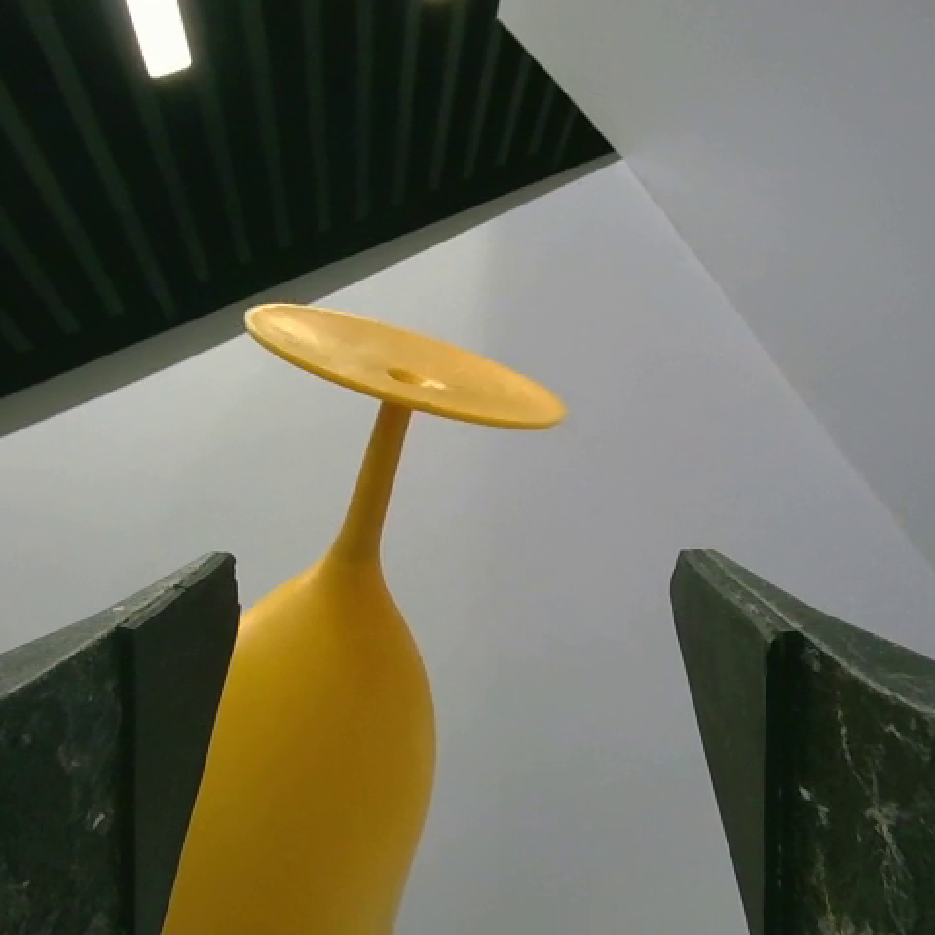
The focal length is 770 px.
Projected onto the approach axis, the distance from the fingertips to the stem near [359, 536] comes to 1.1 inches.
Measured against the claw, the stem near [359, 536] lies left.
